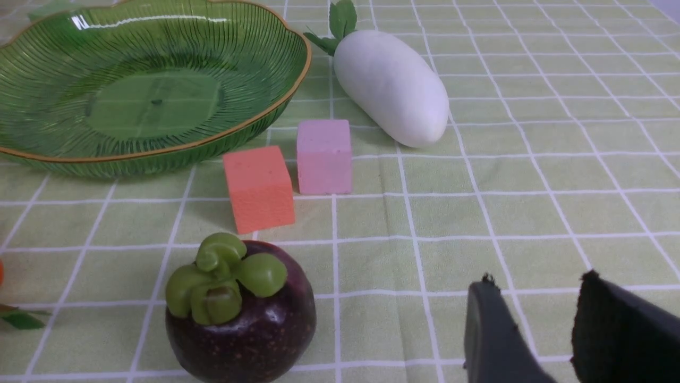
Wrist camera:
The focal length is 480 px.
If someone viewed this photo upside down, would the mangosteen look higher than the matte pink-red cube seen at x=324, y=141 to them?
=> yes
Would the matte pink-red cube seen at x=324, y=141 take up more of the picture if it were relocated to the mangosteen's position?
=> yes
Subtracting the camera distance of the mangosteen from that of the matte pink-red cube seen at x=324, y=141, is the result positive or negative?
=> positive
